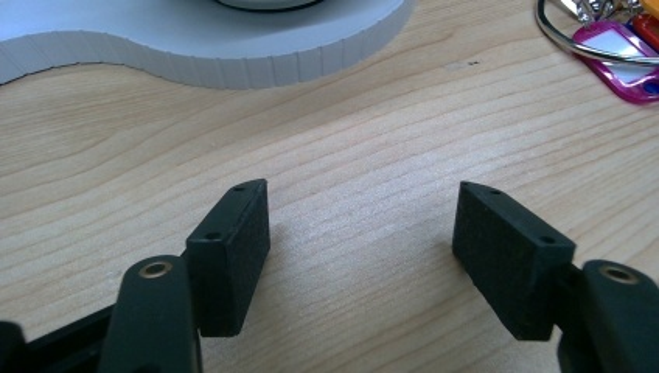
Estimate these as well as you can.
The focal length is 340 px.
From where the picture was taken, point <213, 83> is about 5.5 inches away.
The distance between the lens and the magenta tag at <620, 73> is 5.6 inches.
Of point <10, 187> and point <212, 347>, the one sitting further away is point <10, 187>.
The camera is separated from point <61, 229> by 4.3 inches.
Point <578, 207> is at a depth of 4.5 inches.
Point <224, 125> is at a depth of 5.2 inches.
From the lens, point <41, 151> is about 4.9 inches away.
